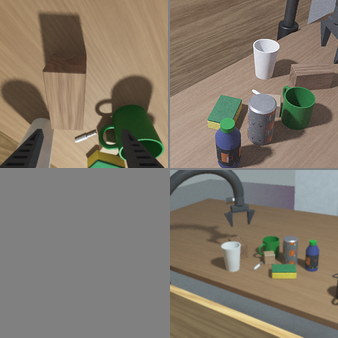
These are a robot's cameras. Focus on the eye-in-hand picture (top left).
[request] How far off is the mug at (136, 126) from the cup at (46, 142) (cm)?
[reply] 18.4 centimetres
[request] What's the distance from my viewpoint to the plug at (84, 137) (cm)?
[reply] 34.5 centimetres
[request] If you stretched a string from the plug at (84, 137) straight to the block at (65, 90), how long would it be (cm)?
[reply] 20.7 centimetres
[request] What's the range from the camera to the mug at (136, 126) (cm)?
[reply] 23.9 centimetres
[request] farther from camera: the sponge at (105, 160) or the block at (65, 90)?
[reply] The sponge
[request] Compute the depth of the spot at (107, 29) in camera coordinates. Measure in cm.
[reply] 20.4 centimetres
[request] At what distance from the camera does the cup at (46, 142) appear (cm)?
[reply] 27.3 centimetres
